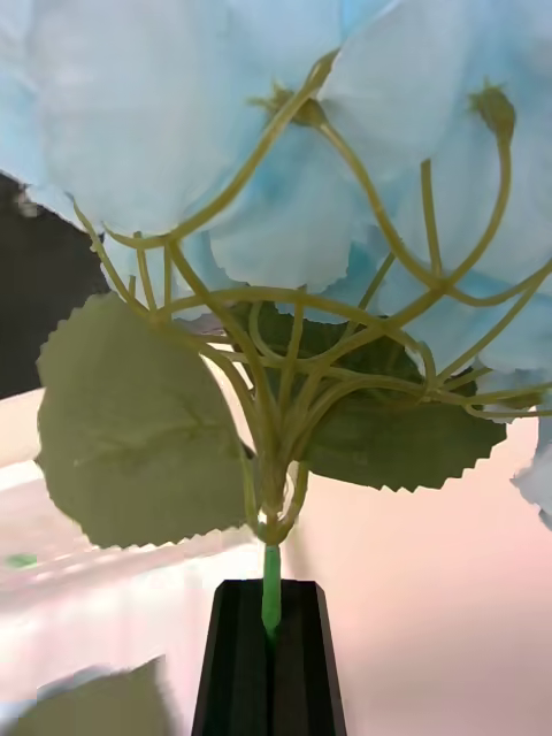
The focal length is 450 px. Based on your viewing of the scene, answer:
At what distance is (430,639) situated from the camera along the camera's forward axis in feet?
0.91

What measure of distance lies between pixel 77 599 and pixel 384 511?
234 mm

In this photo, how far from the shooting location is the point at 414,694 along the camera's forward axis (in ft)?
0.86

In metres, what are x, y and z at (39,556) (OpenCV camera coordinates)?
(-0.167, 0.135, 0.320)

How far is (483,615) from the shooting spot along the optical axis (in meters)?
0.28

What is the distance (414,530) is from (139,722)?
213mm

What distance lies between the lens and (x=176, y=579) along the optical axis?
32.1 cm

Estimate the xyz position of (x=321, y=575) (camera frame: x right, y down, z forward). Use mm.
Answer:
(33, 144, 311)

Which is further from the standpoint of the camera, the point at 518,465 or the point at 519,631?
the point at 518,465

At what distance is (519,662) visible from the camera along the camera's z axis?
0.26m

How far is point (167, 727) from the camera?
271 millimetres

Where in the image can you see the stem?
[271, 587]

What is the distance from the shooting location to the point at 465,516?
0.31 m

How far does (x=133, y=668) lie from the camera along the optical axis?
0.29 meters

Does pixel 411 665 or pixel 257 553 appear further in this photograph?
pixel 257 553

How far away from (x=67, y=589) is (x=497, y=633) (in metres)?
0.29

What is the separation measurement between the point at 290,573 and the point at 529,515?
16.8 centimetres
